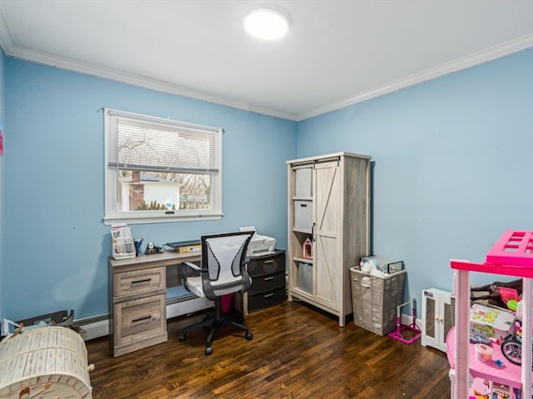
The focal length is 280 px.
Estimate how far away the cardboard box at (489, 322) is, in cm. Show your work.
Edges: (469, 319), (515, 319)
True size ≈ 21.9 cm
Apparent size = 515 − 469 = 46 px
Distance = focal length × true size / apparent size = 280 × 21.9 / 46 = 133.3 cm
